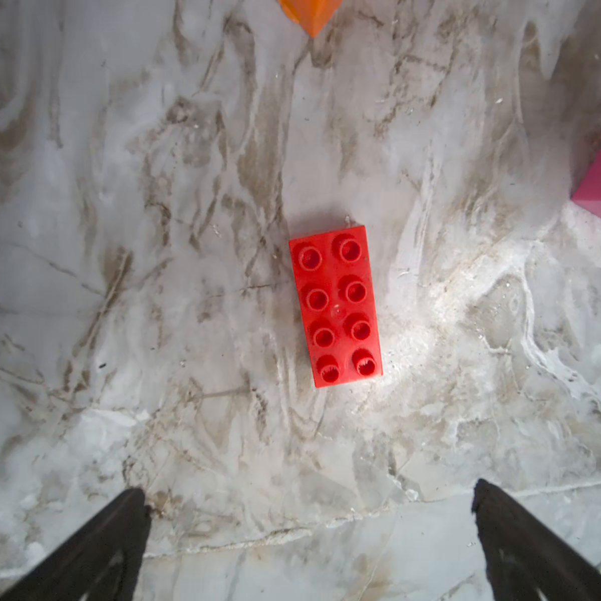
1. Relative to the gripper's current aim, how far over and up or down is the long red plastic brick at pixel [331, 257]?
8 mm right, 44 mm up
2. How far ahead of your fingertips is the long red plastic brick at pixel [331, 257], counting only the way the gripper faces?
70 mm
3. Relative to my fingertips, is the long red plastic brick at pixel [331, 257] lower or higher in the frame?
higher
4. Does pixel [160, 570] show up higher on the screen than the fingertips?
no
